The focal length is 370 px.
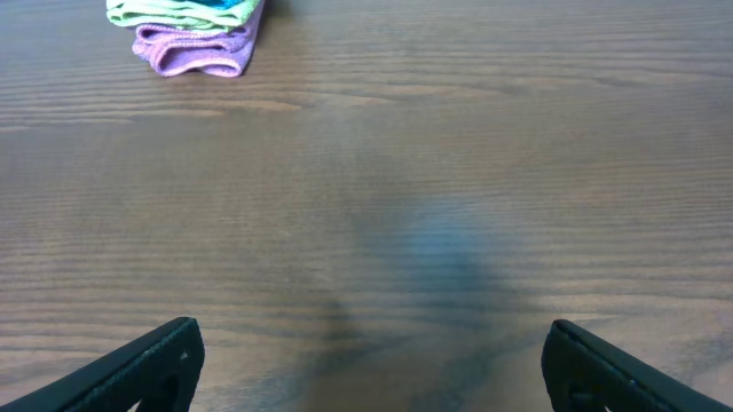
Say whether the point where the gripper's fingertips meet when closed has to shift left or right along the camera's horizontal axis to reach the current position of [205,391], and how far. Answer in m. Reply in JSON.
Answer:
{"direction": "left", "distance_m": 0.079}

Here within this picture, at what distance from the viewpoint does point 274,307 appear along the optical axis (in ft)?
0.670

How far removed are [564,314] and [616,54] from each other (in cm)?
25.4

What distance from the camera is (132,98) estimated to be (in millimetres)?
311

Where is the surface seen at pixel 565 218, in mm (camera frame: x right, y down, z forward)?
(121, 7, 230)

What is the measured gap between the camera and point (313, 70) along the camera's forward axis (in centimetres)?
32.3

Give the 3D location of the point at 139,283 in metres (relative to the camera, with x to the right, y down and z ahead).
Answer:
(-0.134, 0.045, 0.215)

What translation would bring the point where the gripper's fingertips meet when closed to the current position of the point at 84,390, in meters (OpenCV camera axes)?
(-0.045, -0.004, -0.036)

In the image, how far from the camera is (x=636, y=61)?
315 millimetres

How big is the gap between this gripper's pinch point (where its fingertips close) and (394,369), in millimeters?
101

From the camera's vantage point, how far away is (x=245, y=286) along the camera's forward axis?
0.694ft

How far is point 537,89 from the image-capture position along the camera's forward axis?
29.8 cm

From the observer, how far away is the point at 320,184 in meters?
0.251

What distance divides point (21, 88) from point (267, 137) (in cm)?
24.0

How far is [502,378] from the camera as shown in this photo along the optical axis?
180mm

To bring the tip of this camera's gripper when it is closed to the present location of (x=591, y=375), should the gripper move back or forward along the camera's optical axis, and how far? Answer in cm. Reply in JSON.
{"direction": "back", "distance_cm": 2.0}

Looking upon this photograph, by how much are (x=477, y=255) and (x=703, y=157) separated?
0.182 meters

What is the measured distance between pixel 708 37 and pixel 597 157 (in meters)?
0.201

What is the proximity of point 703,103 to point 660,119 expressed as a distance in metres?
0.043

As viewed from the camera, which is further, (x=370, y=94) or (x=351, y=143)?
(x=370, y=94)

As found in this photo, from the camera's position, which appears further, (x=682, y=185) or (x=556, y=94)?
(x=556, y=94)

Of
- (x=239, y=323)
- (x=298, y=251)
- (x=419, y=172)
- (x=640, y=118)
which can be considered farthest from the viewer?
(x=640, y=118)

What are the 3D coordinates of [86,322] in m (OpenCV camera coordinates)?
(-0.156, 0.064, 0.203)

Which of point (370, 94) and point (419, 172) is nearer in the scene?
point (419, 172)

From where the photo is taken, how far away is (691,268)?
0.682 ft

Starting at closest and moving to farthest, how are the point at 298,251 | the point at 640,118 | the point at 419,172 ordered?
the point at 298,251 → the point at 419,172 → the point at 640,118

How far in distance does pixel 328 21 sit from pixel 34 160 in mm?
273
